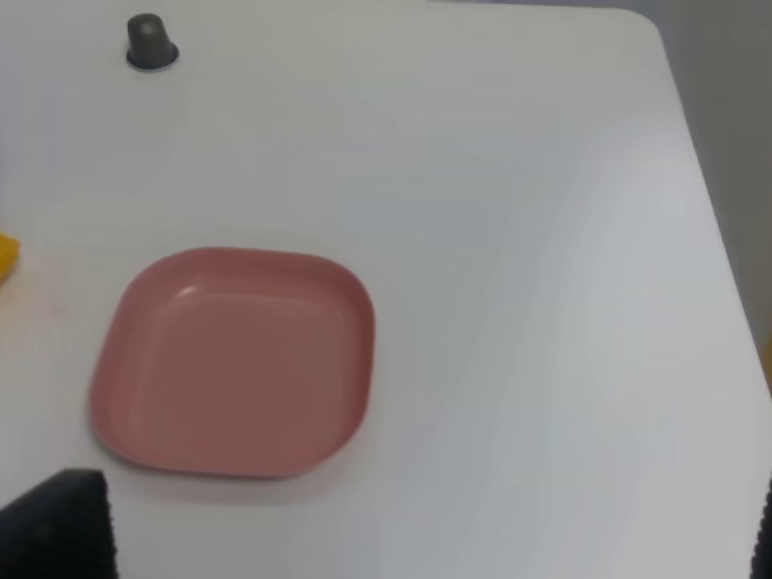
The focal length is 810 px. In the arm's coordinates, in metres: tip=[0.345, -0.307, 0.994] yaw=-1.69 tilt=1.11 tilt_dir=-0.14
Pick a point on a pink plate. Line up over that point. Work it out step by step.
Pink plate: pixel (235, 359)
Where the gripper would land: below the image
Offset right in the image ≈ -0.082 m
Offset up in the image ≈ 0.211 m
Image right, in the arm's axes = (cos(yaw), sin(yaw)) = (cos(-1.69), sin(-1.69)) = (-0.119, -0.993)
Image up, in the arm's axes = (-sin(yaw), cos(yaw)) = (0.993, -0.119)
Move = offset right × image right + offset up × image up = -0.082 × (-0.119, -0.993) + 0.211 × (0.993, -0.119) = (0.219, 0.056) m
Goal = tip + move = (0.345, -0.307) + (0.219, 0.056) = (0.564, -0.251) m
Length of the move = √(0.219² + 0.056²) = 0.226 m
Lined up to begin with (within 0.02 m)? 0.226 ≥ 0.02, so no
